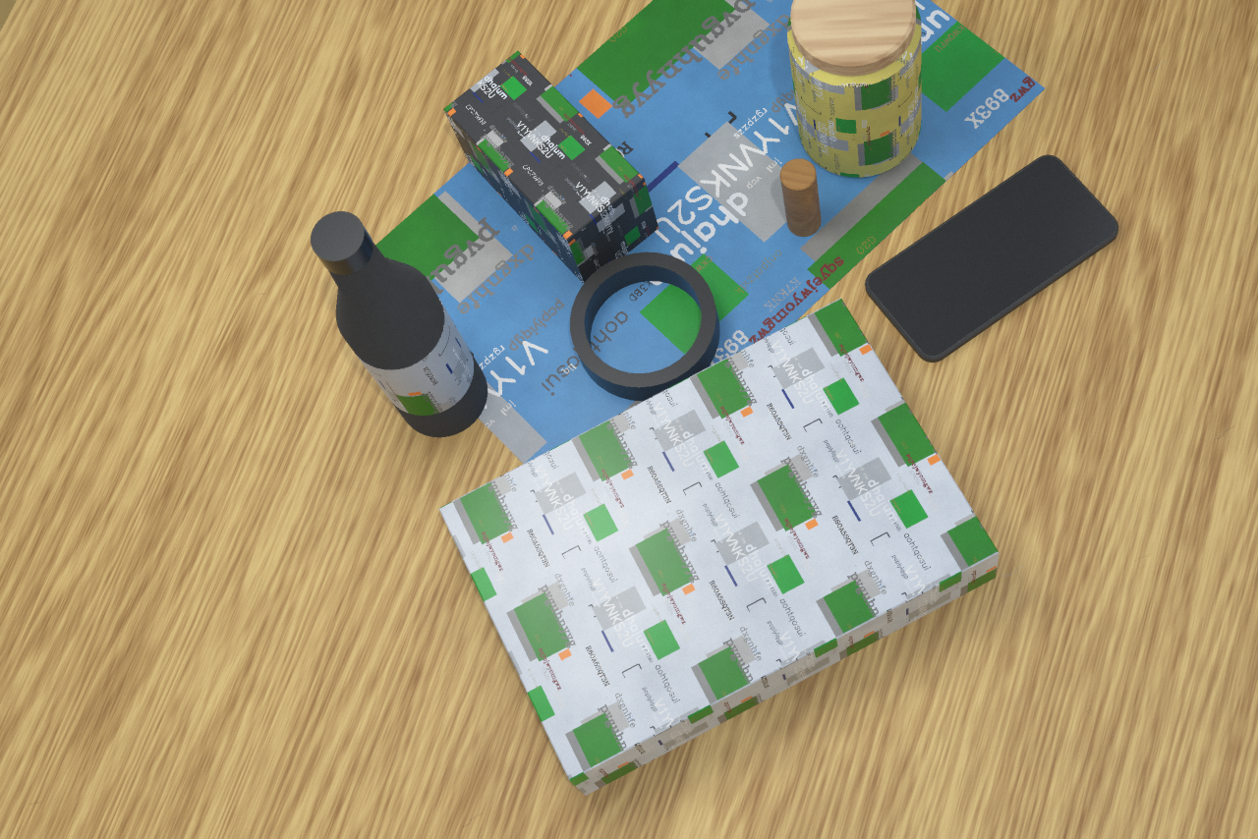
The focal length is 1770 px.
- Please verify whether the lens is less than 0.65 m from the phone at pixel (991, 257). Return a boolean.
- false
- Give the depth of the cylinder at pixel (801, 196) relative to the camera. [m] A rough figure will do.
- 1.12 m
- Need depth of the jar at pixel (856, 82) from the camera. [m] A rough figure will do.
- 1.07 m
